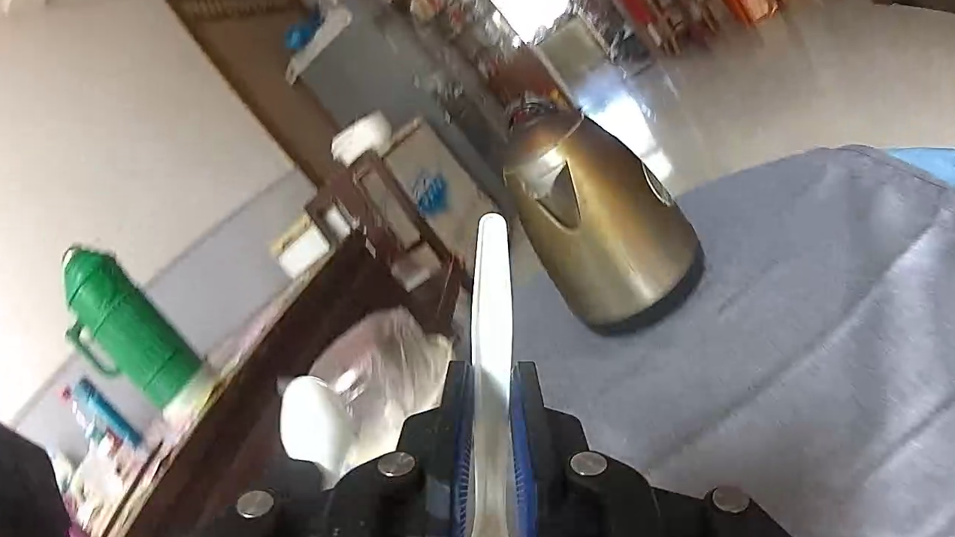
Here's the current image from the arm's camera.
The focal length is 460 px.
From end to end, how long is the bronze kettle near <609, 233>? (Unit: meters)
approx. 0.229 meters
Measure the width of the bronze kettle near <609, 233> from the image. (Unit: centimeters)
approx. 14.0 centimeters
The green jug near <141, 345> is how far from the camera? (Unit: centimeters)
approx. 57.4 centimeters
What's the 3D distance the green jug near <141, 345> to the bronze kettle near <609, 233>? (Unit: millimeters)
approx. 699 millimeters
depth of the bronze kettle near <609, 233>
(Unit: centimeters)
approx. 41.2 centimeters
